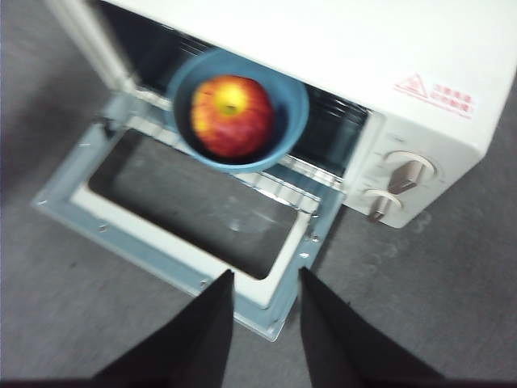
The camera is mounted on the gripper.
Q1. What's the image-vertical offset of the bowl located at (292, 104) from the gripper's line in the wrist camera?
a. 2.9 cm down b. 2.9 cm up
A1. b. 2.9 cm up

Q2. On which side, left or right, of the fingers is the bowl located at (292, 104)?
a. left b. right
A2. b. right

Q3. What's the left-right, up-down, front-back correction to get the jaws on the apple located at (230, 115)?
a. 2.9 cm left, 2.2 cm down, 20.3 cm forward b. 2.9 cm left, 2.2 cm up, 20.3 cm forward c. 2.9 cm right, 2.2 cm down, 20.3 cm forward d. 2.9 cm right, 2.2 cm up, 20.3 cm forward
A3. b. 2.9 cm left, 2.2 cm up, 20.3 cm forward

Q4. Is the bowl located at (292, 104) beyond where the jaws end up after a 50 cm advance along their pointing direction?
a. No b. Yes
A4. a. No

